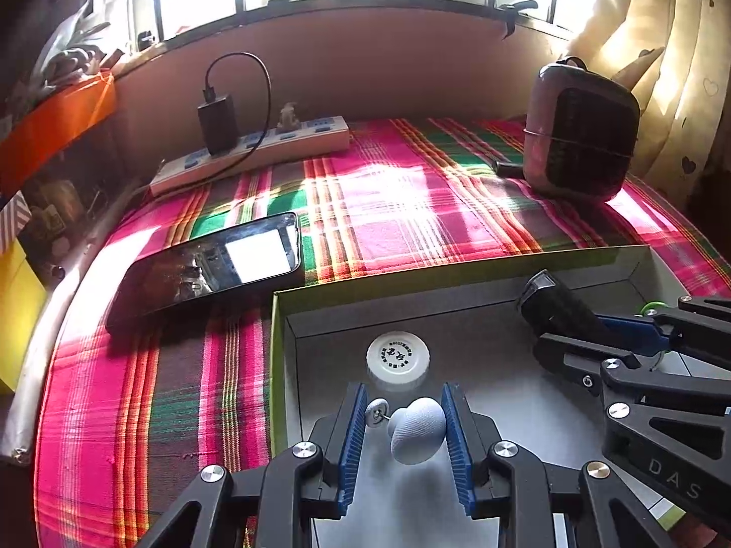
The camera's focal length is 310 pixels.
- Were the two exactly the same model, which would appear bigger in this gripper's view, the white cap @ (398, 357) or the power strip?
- The white cap.
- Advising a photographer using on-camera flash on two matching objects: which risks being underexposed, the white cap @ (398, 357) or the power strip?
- The power strip.
